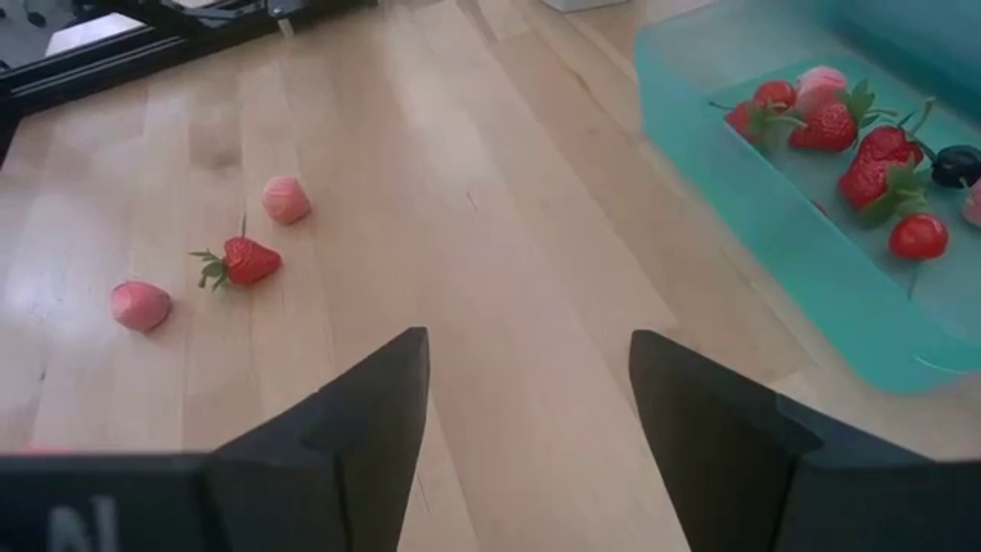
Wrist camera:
<question>To line the hand up with the small dark berry seen at (957, 163), how far left or right, and how far up or down? Reply in plain English.</question>
<answer>The move is 25.4 centimeters to the right and 1.7 centimeters up.</answer>
<question>How much does the wrist need to advance for the fingertips to be even with the small dark berry seen at (957, 163)? Reply in plain English.</question>
<answer>18.9 centimeters or so.</answer>
